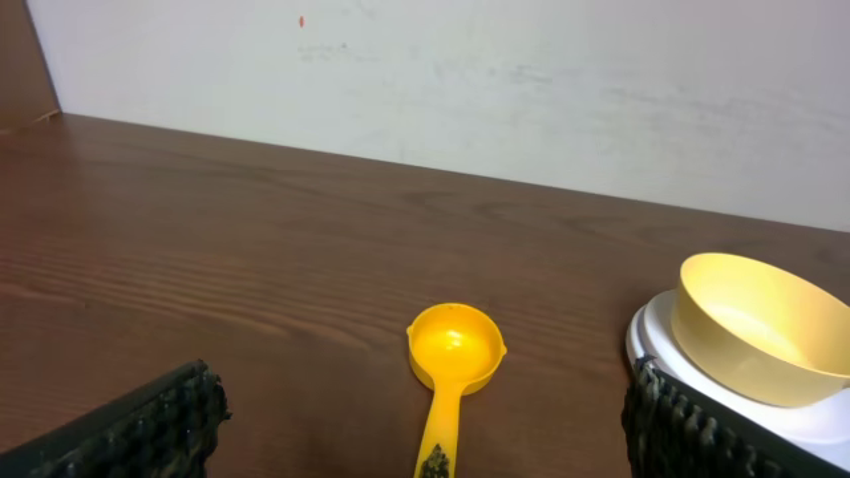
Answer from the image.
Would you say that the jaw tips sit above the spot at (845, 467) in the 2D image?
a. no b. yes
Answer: b.
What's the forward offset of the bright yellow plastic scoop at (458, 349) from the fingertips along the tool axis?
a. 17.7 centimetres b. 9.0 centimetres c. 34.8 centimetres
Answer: a.
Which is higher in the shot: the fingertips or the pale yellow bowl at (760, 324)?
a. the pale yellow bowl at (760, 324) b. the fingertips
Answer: a.
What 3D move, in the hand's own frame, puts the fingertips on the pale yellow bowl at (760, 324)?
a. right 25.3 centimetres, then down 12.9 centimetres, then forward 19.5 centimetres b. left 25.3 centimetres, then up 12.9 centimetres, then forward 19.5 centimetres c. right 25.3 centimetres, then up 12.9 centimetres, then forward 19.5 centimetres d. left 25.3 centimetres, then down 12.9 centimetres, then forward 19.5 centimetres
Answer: a.
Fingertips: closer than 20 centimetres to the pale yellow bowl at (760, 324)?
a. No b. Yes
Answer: a.
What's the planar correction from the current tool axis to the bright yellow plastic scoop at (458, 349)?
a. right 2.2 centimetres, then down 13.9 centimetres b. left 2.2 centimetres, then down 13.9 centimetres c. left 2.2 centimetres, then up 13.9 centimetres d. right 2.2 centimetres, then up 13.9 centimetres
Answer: a.
